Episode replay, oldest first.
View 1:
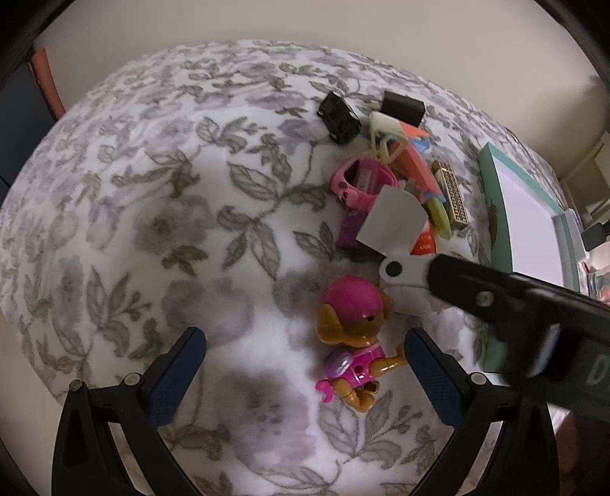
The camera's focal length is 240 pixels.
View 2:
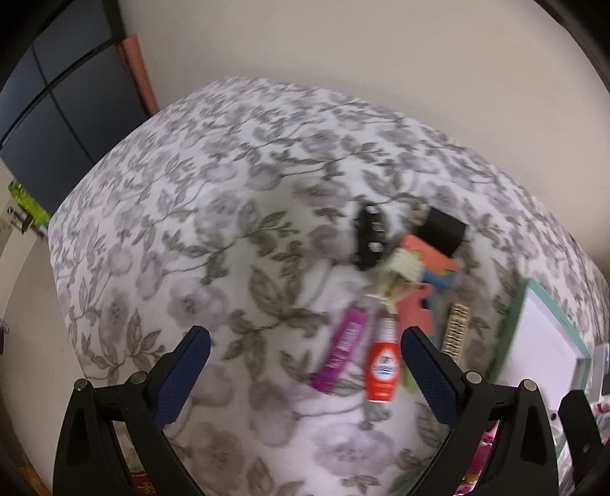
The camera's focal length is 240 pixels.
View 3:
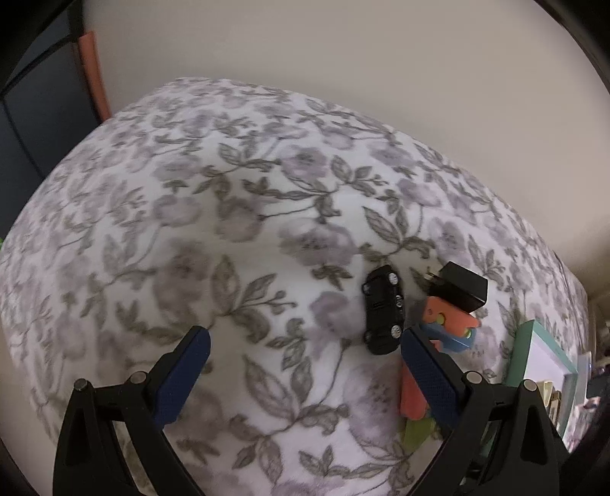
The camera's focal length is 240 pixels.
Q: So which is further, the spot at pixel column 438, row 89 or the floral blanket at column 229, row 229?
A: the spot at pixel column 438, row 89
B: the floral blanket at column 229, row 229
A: A
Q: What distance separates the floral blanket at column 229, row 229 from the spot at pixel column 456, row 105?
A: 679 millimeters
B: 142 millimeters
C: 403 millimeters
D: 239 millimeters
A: C
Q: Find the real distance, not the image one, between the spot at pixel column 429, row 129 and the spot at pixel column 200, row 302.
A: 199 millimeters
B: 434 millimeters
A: B
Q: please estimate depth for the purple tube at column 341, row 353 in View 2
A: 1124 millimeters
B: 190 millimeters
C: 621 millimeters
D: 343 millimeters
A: B
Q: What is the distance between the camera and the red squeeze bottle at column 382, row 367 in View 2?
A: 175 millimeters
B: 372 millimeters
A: A
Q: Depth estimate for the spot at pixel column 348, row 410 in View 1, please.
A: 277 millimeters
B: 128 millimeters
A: B
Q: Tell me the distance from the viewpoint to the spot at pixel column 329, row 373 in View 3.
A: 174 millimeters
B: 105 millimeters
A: A
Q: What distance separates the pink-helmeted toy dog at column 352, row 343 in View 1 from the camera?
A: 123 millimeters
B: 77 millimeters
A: A
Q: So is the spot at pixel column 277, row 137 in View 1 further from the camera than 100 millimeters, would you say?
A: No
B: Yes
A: B
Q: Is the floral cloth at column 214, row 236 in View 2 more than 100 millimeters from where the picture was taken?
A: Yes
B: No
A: A
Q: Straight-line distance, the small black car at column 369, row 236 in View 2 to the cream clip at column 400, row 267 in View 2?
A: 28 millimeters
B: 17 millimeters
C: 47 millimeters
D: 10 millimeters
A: C
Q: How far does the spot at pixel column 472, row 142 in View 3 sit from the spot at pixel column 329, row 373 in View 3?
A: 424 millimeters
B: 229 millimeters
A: A
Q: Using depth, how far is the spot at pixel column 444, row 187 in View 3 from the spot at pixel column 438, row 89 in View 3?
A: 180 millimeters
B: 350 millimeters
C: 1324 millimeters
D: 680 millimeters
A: A
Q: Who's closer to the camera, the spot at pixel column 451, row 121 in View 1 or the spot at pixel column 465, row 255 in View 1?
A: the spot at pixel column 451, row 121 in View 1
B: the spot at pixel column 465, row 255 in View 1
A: B
